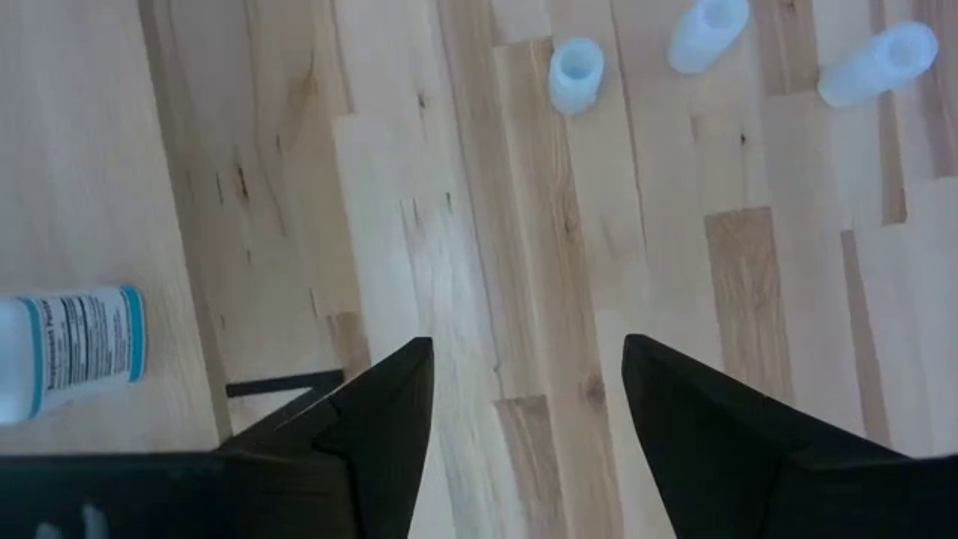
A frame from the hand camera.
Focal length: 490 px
### If you traced a finger across the picture starting from its left side, would it hit the pale translucent bottle at column 577, row 66 after the white bottle at column 71, row 331?
yes

### If a point cloud filter discards everything beyond a cutoff distance, which of the white bottle at column 71, row 331 or the pale translucent bottle at column 577, row 66 could survive while the other is cut?
the white bottle

### Which way would a fan aimed from the white bottle at column 71, row 331 at the pale translucent bottle at column 577, row 66 push the air, right or left as seen by the camera?
right

